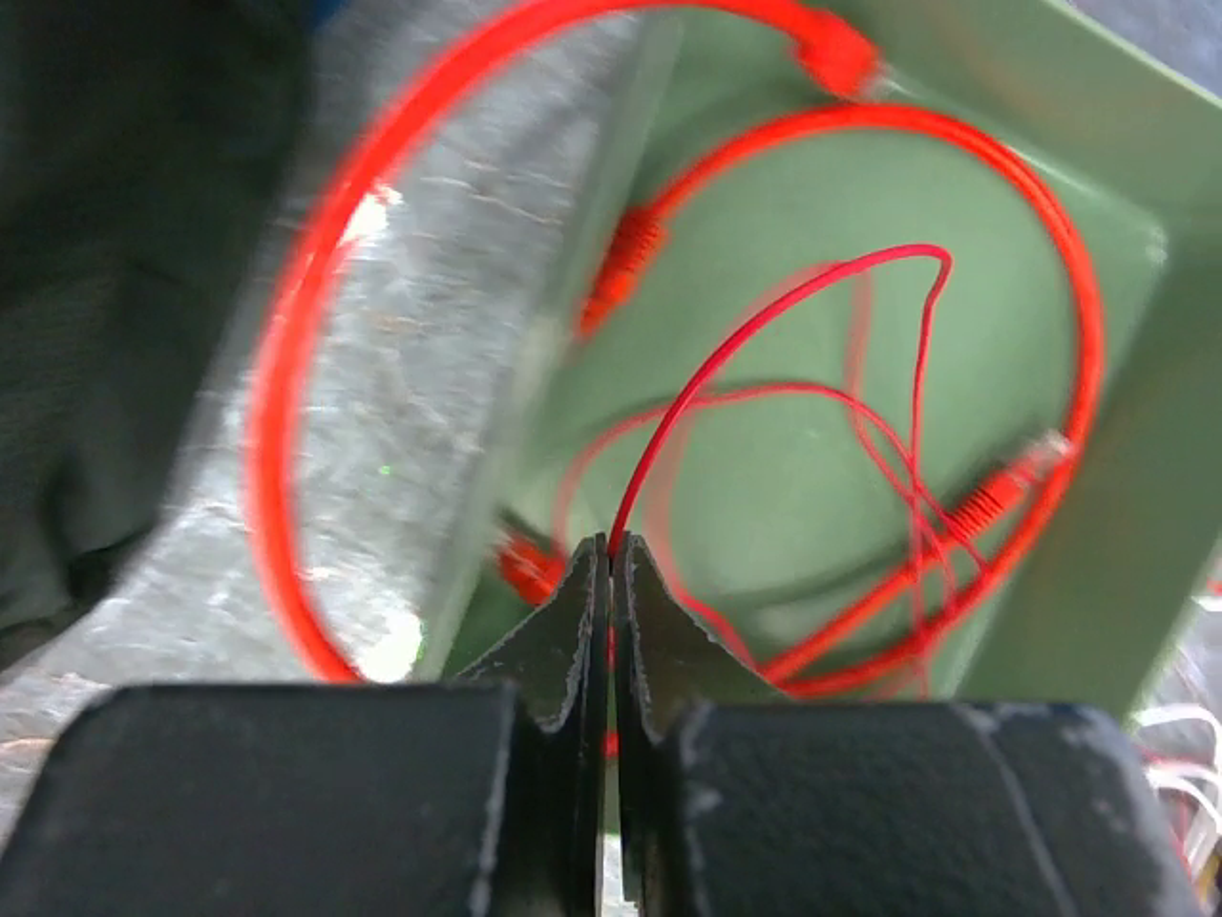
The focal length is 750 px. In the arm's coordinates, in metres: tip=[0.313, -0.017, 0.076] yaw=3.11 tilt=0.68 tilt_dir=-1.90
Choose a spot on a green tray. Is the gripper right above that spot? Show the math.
Green tray: pixel (787, 530)
Going straight down, the gripper lands at: (563, 477)
Gap right in the image ≈ 0.069 m
Gap up in the image ≈ -0.020 m
Image right, in the arm's axes = (cos(yaw), sin(yaw)) = (cos(3.11), sin(3.11)) = (-1.000, 0.032)
Image up, in the arm's axes = (-sin(yaw), cos(yaw)) = (-0.032, -1.000)
Move = gap right · image right + gap up · image up = 0.069 · (-1.000, 0.032) + (-0.020) · (-0.032, -1.000) = (-0.068, 0.022) m
New position = tip + move = (0.313, -0.017) + (-0.068, 0.022) = (0.245, 0.005) m
Length of the move = √((-0.068)² + 0.022²) = 0.071 m
Lined up (within 0.02 m)? 0.071 ≥ 0.02, so no
